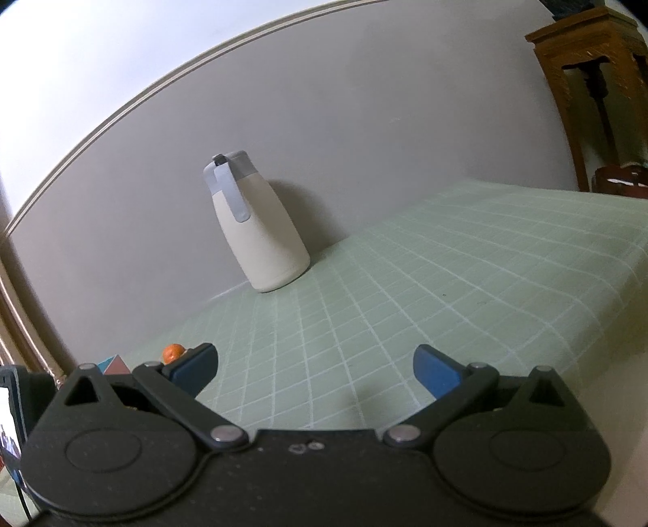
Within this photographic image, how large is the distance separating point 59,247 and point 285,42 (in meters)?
0.817

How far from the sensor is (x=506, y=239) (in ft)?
1.054

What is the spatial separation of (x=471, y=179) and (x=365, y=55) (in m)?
0.397

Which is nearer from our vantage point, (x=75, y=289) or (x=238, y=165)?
(x=238, y=165)

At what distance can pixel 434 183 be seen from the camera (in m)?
0.656

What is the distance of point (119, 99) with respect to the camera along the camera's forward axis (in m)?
0.555

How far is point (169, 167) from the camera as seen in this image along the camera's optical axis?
23.93 inches

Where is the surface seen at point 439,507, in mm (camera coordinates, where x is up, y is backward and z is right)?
(-37, -35, 20)

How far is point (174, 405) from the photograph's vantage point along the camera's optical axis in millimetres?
65

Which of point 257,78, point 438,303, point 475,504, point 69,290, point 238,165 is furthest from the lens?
point 69,290

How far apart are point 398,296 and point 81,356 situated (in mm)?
964

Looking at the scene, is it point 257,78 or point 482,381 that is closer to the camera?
point 482,381

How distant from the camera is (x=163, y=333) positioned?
0.670 m

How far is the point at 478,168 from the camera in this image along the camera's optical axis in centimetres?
65.0

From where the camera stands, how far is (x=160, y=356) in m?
0.525

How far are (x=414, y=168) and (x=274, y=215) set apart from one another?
0.349 meters

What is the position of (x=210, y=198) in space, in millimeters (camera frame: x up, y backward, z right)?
(173, -636, -240)

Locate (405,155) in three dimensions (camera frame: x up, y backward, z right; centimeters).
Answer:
(27.6, -63.5, 20.2)

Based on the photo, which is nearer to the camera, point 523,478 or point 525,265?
point 523,478

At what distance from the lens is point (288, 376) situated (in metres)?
0.293

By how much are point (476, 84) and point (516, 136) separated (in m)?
0.179

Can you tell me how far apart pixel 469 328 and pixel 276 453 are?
219 millimetres

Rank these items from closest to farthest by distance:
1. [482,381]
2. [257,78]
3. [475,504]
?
[475,504], [482,381], [257,78]
